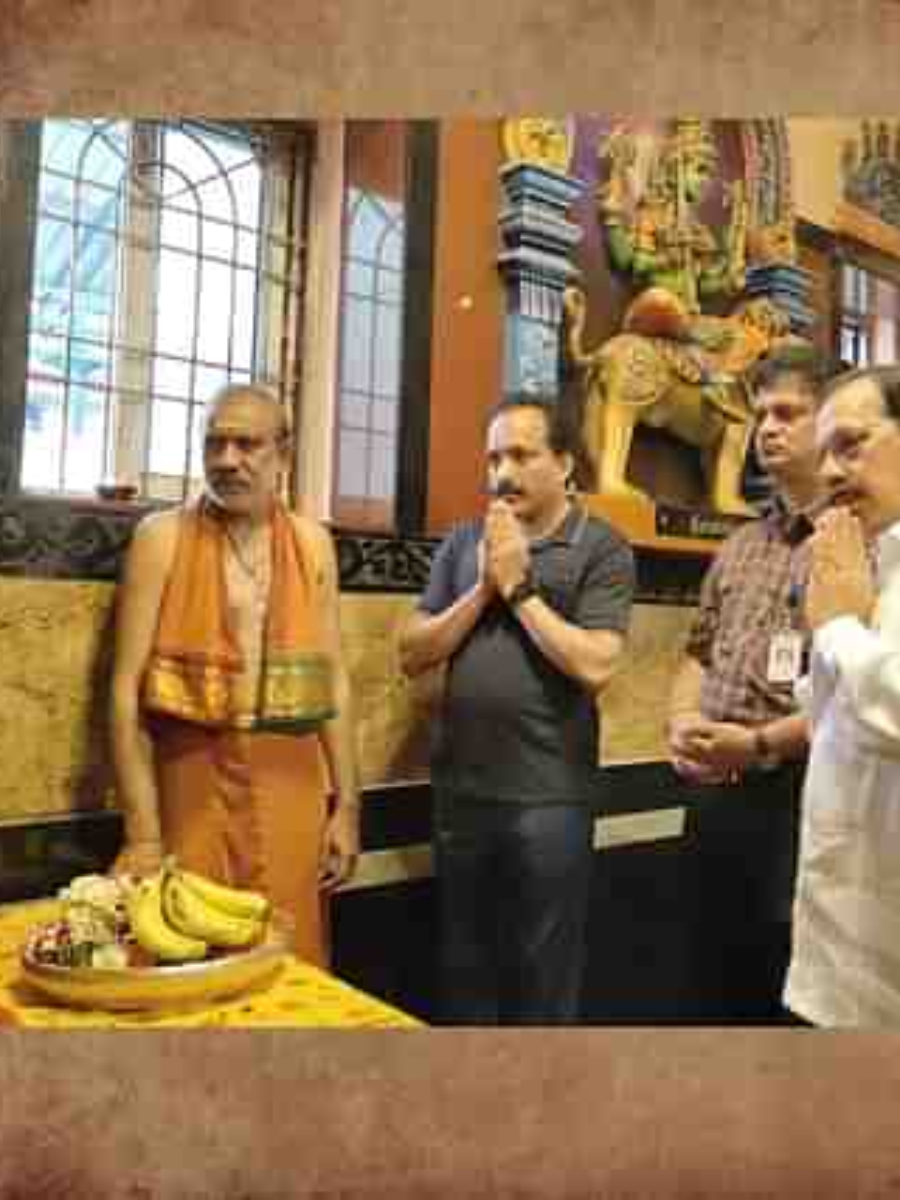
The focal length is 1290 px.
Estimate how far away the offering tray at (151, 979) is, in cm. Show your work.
Edges: (19, 967), (275, 977)
Actual size: about 35.5 cm
Size in pixels = sqrt((275 - 19)^2 + (977 - 967)^2) = 256 px
Distance = focal length * actual size / size in pixels = 1290 * 35.5 / 256 = 178.9 cm
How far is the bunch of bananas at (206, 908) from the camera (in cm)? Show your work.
Edges: (126, 893), (264, 939)
Actual size: about 20.5 cm
Size in pixels = sqrt((264 - 126)^2 + (939 - 893)^2) = 145 px
Distance = focal length * actual size / size in pixels = 1290 * 20.5 / 145 = 182.4 cm
